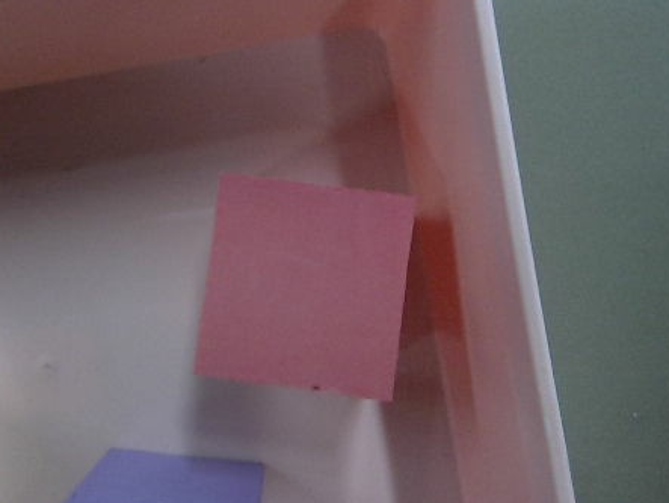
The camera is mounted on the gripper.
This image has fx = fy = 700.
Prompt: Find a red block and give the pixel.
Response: (310, 304)

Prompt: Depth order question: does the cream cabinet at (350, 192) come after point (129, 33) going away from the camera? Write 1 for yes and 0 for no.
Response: no cream cabinet visible

